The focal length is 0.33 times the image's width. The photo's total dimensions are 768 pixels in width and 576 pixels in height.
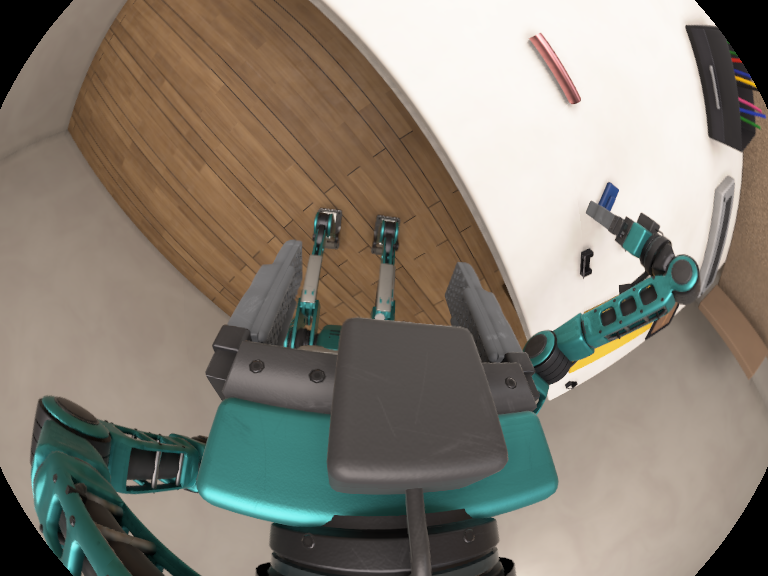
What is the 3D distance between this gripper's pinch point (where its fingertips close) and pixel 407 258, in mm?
1186

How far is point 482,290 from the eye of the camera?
5.18 inches

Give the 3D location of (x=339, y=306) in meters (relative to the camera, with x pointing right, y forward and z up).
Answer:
(-0.268, 1.518, -0.111)

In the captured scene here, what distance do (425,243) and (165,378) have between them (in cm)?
158.5

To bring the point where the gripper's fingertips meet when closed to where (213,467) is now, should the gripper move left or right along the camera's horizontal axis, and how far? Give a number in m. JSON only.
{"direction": "left", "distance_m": 0.035}

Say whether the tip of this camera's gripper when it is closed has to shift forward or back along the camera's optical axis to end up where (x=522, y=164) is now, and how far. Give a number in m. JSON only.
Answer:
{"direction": "forward", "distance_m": 0.200}

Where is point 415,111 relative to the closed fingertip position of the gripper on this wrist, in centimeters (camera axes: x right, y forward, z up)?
(5.4, 18.3, 27.2)

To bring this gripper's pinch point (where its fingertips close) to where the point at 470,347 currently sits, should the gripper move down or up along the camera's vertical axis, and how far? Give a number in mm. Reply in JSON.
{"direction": "down", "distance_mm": 25}

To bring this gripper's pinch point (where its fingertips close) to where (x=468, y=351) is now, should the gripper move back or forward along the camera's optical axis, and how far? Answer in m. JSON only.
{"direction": "back", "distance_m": 0.105}

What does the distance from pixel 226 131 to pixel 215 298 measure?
107.1cm

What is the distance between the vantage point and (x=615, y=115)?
267 millimetres

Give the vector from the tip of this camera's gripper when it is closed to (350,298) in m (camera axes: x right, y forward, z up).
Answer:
(-0.192, 1.325, -0.073)

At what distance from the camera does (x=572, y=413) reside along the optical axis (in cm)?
138.3

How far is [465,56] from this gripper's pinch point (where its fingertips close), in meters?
0.366

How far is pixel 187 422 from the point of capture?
0.935m

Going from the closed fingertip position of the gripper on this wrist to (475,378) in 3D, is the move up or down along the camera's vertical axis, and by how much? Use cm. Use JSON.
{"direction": "down", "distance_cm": 3.0}

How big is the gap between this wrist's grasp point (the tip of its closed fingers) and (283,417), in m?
0.115

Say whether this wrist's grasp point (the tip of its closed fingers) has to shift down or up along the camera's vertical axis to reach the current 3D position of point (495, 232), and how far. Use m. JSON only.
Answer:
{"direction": "up", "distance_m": 0.092}

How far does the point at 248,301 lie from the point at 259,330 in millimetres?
17

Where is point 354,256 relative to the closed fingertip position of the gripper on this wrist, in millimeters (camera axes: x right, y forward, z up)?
(-150, 1155, 152)
